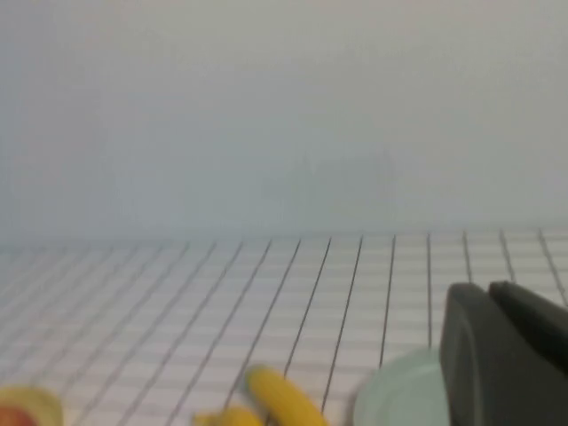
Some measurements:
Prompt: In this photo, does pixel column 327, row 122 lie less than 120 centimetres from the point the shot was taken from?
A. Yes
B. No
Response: A.

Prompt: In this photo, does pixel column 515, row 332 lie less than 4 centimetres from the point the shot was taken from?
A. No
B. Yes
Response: A.

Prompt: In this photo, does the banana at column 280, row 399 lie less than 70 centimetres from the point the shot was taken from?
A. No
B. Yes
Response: B.

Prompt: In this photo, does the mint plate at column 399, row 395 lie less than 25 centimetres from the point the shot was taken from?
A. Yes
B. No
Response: B.

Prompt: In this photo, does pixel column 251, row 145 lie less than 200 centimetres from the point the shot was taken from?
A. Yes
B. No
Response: A.

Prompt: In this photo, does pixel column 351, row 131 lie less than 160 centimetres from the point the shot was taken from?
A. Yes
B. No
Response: A.

